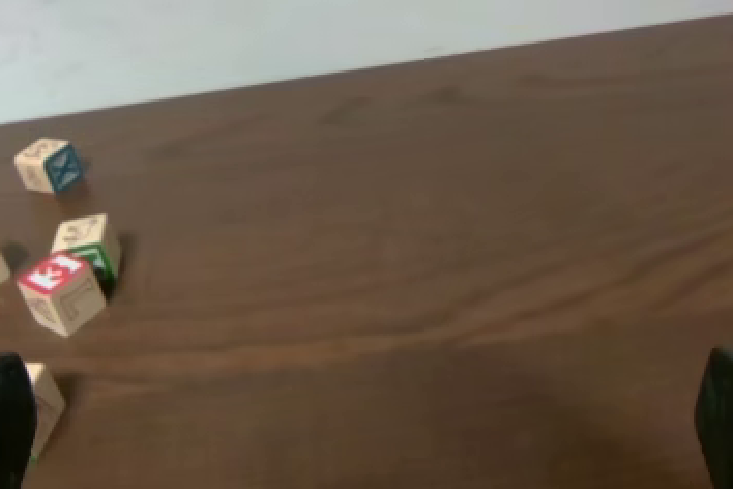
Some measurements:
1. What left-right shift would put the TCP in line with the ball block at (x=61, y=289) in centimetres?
left by 15
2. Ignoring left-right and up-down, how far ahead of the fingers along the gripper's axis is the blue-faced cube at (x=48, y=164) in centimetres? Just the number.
36
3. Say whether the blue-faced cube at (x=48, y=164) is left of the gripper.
yep
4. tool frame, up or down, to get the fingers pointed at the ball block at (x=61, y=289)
down
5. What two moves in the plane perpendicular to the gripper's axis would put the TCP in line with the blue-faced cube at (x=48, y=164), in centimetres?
left by 22 and down by 13
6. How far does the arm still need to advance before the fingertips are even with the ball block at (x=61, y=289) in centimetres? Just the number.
22
